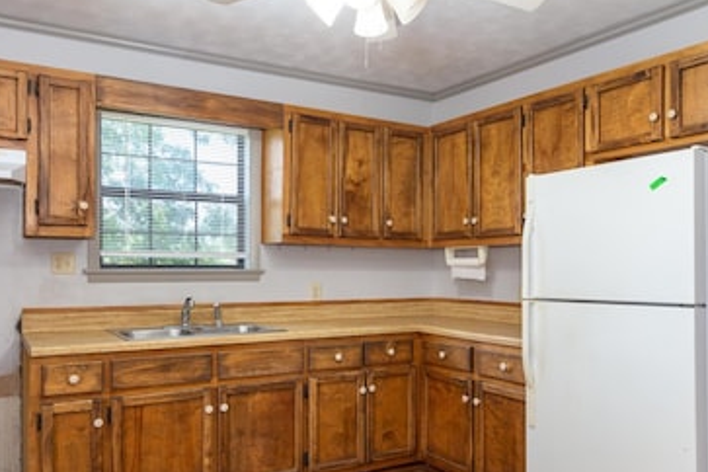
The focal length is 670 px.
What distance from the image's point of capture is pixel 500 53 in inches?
155

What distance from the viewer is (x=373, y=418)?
3873 millimetres

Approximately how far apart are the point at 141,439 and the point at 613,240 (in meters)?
2.31

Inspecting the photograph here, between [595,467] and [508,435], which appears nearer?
[595,467]

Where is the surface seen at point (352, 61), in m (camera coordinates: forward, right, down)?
(4.11, -0.01, -1.08)

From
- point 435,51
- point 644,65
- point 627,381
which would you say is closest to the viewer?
point 627,381

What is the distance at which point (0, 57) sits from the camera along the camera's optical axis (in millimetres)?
3423

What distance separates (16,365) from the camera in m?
3.47

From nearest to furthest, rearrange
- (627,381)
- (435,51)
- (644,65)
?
(627,381)
(644,65)
(435,51)

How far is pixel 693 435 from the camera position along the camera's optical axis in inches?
93.8

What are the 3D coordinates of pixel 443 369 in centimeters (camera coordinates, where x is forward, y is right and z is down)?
(388, 52, 78)

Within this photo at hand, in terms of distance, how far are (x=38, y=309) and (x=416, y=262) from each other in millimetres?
2532

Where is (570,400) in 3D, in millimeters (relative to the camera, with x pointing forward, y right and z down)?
(2842, 921, 701)

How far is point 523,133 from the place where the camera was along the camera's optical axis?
3.82 meters

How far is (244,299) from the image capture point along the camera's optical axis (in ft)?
13.5

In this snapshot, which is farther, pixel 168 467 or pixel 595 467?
pixel 168 467

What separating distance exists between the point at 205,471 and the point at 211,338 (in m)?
0.65

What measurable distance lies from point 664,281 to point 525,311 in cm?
70

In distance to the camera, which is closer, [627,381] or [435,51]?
[627,381]

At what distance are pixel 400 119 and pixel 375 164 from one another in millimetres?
606

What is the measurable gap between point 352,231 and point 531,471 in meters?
1.83

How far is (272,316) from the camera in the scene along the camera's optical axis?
4187 millimetres

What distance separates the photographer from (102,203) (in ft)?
12.2
